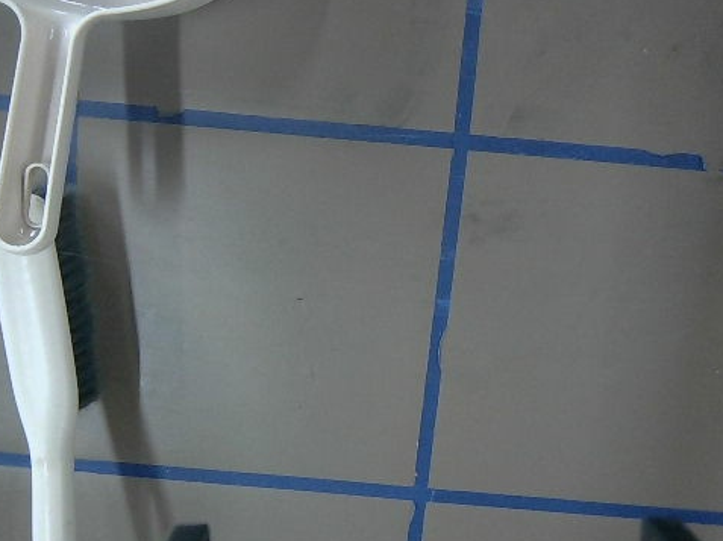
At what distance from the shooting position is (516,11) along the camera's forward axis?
423mm

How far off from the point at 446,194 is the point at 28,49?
248 millimetres

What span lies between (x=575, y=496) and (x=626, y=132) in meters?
0.245

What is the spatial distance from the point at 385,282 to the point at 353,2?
0.174m

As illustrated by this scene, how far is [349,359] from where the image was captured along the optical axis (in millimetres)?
463

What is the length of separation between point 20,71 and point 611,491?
44.3 cm

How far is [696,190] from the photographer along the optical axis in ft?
1.437

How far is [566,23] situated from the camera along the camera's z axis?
0.423m

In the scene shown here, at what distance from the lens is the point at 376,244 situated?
1.475 feet

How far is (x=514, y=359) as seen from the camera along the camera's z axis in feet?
1.509

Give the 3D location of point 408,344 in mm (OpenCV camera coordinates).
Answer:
(31, 49, 460)

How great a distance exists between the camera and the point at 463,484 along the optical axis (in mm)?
476

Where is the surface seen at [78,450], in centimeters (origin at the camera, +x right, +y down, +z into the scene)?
(-19.3, 12.3, 47.9)

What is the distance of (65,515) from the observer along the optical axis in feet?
1.386

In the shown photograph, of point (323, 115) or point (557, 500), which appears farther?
point (557, 500)

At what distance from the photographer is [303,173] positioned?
0.443 meters

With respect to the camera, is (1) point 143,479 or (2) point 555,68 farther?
(1) point 143,479

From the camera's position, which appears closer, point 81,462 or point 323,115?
point 323,115

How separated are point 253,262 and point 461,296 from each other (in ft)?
0.447

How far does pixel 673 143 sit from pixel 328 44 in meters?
0.223

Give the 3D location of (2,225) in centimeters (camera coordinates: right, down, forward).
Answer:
(-19.4, -2.5, 38.3)
